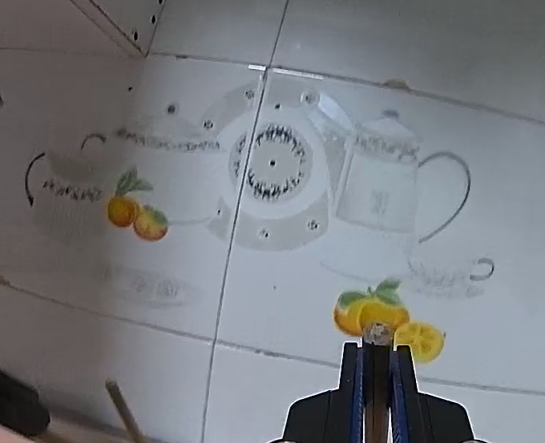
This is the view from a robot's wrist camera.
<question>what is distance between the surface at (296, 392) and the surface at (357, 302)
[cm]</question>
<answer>9.6</answer>
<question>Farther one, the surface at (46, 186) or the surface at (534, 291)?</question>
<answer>surface at (46, 186)</answer>
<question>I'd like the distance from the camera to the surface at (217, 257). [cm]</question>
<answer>43.2</answer>
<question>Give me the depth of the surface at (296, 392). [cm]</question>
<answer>41.7</answer>
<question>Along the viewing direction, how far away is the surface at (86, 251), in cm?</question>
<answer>45.1</answer>
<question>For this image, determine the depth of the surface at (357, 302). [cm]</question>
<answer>41.3</answer>
